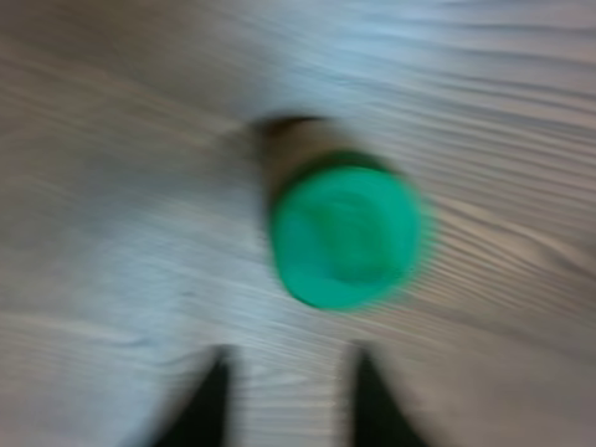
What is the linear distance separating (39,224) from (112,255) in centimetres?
4.5

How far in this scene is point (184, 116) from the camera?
0.687ft

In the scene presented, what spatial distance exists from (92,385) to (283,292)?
0.531 feet

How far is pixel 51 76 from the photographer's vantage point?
193mm

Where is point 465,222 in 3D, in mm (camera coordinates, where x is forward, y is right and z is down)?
(258, 102, 0)

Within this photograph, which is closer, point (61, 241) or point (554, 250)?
point (61, 241)

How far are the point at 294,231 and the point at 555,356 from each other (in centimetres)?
27.6

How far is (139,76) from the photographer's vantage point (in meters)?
0.198

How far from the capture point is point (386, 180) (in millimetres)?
147

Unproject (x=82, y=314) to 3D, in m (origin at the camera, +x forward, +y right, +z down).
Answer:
(0.256, -0.144, 0.061)

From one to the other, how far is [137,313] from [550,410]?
1.113 feet

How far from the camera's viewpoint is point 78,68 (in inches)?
7.59

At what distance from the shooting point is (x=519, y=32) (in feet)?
0.699

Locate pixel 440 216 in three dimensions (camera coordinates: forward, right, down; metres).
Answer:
(0.255, 0.086, -0.004)

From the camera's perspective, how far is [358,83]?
21.4 cm

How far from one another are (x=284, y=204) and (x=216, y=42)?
0.102 meters

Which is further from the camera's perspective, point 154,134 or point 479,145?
point 479,145

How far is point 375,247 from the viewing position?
0.522 ft

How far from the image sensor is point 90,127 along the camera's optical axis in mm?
206

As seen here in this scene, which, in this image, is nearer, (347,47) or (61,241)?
(347,47)

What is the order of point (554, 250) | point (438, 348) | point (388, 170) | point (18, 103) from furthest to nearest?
point (438, 348)
point (554, 250)
point (18, 103)
point (388, 170)

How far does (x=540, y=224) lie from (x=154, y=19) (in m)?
0.254

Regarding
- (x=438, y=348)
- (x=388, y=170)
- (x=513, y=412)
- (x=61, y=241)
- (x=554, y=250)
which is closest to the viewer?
(x=388, y=170)
